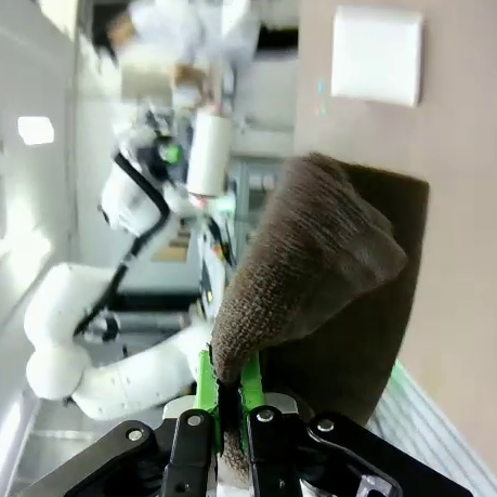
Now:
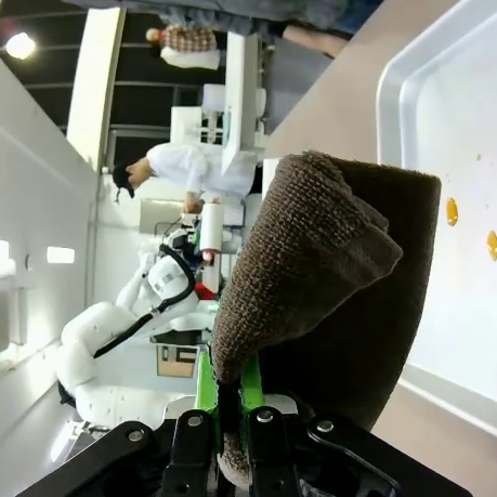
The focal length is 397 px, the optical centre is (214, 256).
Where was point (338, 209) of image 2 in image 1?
moved
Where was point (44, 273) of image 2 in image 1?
[22, 155]
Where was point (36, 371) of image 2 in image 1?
[19, 264]
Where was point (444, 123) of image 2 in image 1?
out of view
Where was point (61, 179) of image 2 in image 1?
[34, 53]
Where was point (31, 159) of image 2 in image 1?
[0, 36]
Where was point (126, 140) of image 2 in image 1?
[104, 7]
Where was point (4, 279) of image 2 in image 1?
out of view
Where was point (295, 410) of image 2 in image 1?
on the gripper
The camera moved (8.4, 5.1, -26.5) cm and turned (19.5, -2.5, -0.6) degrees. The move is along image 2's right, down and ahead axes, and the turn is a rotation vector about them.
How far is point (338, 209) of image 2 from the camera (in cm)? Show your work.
Same point in image 1: it moved, so can't triangulate
Depth by eye ~ 12.2 cm
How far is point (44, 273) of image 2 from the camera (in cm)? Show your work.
Same point in image 1: (22, 155)
Lens distortion: too large to triangulate
Depth by eye ~ 400.5 cm
